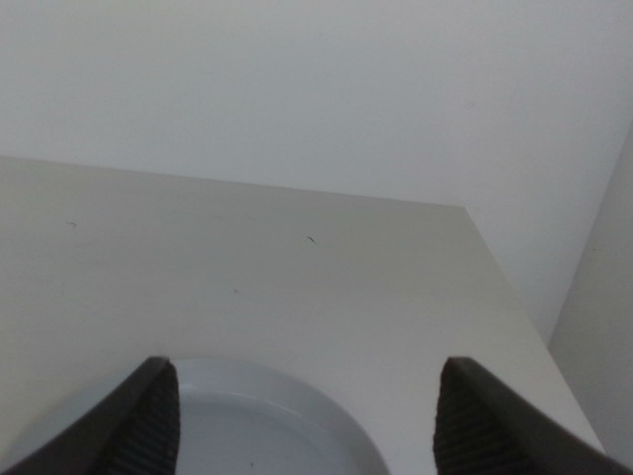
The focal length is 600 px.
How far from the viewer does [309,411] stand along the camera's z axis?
0.334 meters

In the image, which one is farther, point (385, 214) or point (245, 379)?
point (385, 214)

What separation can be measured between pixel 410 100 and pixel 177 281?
12.14 inches

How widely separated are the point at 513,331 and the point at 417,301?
2.92 inches

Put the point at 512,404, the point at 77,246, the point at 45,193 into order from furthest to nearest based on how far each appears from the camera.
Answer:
the point at 45,193 > the point at 77,246 > the point at 512,404

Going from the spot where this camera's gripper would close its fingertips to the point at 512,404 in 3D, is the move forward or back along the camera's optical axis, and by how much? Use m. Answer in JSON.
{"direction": "back", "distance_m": 0.022}

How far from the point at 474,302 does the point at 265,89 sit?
289mm

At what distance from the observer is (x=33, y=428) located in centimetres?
29.3

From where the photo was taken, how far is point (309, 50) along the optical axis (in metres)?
0.582

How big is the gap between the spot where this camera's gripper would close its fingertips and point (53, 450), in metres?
0.054

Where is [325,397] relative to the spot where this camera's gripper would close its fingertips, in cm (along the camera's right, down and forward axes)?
(0.5, 5.8, 21.4)

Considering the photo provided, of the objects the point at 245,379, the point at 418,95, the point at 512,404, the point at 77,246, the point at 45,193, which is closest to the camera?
the point at 512,404

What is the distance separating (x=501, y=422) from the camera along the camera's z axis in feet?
0.299

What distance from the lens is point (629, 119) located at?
2.080 ft

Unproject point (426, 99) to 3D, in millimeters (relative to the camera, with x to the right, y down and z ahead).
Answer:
(111, -140, 613)

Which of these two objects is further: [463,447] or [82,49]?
[82,49]

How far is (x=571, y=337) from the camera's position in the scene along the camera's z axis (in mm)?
723

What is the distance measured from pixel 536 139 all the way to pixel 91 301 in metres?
0.471

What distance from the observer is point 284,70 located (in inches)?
23.22

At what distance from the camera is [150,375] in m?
0.101

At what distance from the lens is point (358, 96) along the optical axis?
607 millimetres

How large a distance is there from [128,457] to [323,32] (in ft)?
1.781

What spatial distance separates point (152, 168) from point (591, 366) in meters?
0.525

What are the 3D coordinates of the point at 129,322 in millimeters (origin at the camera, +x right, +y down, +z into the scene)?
(-128, 59, 405)

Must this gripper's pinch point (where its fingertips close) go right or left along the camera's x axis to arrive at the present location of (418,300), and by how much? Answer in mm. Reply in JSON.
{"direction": "right", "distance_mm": 83}

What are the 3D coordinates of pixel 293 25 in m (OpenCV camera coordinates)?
(-0.022, -0.202, 0.570)

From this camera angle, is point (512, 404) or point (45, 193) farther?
point (45, 193)
